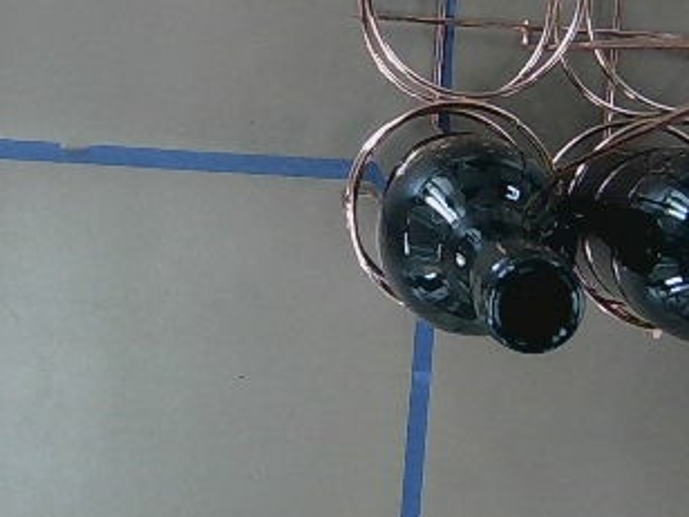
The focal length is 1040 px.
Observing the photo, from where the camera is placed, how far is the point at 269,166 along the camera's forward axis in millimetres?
520

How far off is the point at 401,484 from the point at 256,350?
10.3 centimetres

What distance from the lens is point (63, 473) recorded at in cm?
53.5

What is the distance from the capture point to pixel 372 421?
53.4cm

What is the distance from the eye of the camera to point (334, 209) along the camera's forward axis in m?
0.52

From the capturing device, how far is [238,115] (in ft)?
1.70

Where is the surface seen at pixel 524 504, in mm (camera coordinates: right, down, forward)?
(93, 128, 540)

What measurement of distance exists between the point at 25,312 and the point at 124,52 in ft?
0.46

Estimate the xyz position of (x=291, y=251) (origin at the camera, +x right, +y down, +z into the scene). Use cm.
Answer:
(-2.7, -0.3, 52.5)

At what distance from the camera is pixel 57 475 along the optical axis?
0.54 m

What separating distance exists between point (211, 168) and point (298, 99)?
5.6cm

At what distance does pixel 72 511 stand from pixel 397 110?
0.26 m

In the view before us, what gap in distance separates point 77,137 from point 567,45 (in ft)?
0.80

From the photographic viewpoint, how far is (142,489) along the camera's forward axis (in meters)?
0.54

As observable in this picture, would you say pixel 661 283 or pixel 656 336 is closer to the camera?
pixel 661 283

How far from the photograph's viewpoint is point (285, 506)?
1.767 ft

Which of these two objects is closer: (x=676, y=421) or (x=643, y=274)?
(x=643, y=274)

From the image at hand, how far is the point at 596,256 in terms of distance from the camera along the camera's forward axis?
1.557 ft

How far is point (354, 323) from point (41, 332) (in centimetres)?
15.9

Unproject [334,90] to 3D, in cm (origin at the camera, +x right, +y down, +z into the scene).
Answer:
(-0.5, -8.4, 51.7)
